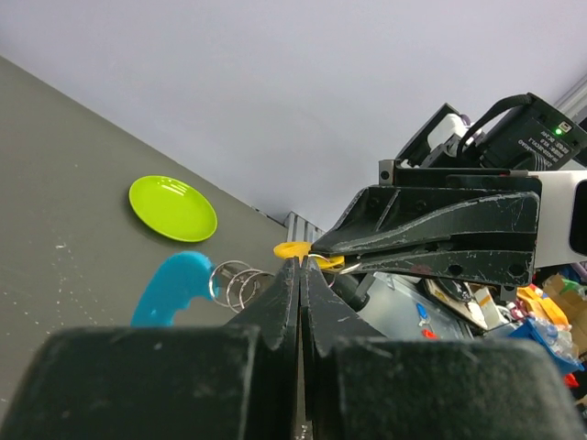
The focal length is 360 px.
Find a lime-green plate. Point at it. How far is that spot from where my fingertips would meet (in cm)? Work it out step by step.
Where the fingertips would meet: pixel (300, 266), depth ≈ 14.9 cm
Lime-green plate: pixel (170, 206), depth ≈ 60.4 cm
Ahead = object depth - fingertip depth = 60.4 - 14.9 = 45.5 cm
Right of the fingertips ≈ -21.7 cm
Down from the fingertips ≈ -4.3 cm
Total distance = √(ahead² + right² + down²) = √(45.5² + (-21.7)² + (-4.3)²) = 50.6 cm
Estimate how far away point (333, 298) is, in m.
0.099
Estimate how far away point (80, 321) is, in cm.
38.9
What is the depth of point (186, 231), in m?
0.586
